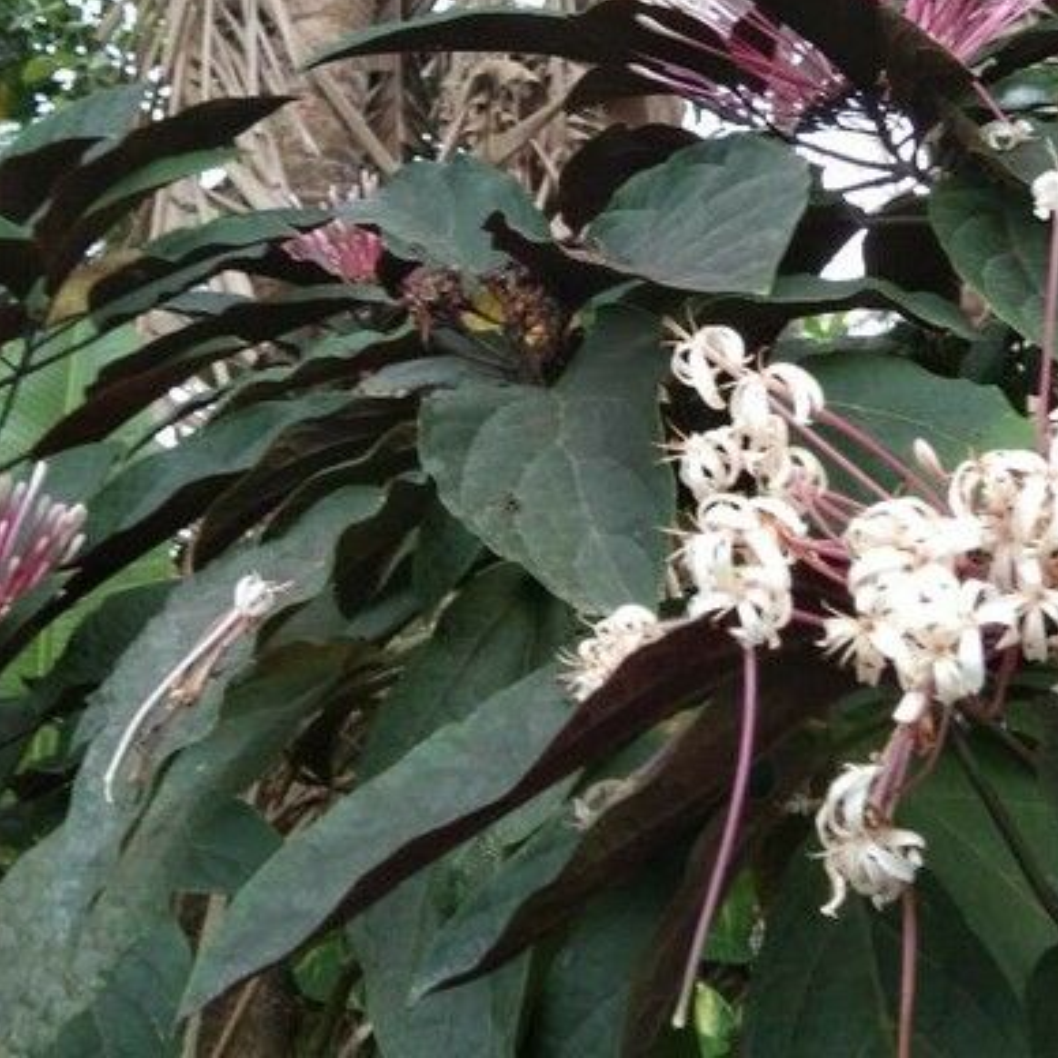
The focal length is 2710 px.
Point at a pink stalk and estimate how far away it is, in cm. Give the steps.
Pixel: (723, 835)
Endpoints: (680, 1029), (753, 650)
Span in pixels = sqrt((753 - 680)^2 + (1029 - 650)^2) = 386 px
Actual span: about 9.3 cm
Depth = focal length * actual span / span in pixels = 2710 * 9.3 / 386 = 65.3 cm
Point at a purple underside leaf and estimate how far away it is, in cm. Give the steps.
Pixel: (448, 797)
Endpoints: (186, 999), (721, 633)
Span in pixels = sqrt((721 - 186)^2 + (999 - 633)^2) = 648 px
Actual span: about 15.9 cm
Depth = focal length * actual span / span in pixels = 2710 * 15.9 / 648 = 66.5 cm
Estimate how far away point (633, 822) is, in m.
0.681
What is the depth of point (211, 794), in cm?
82.7
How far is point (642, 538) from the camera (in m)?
0.767
